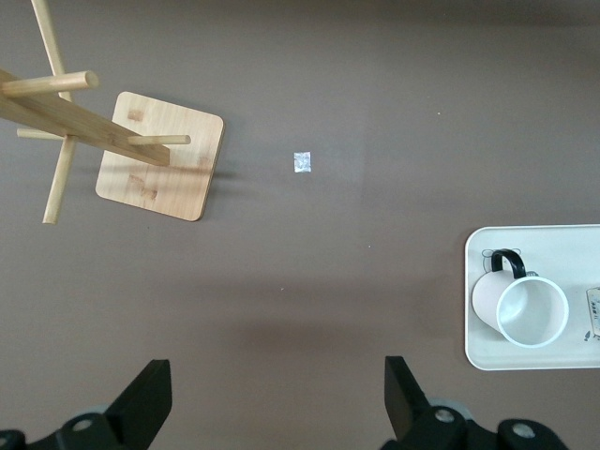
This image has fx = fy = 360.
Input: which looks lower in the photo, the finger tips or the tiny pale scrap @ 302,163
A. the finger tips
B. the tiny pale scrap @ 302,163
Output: A.
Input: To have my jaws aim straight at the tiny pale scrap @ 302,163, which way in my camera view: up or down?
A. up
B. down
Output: A.
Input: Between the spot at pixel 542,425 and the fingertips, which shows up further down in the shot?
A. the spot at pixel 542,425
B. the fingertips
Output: A.
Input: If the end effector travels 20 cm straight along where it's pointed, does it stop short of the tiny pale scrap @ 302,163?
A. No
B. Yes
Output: B.
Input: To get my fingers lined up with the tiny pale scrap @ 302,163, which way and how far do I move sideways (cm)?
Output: 0.9 cm right
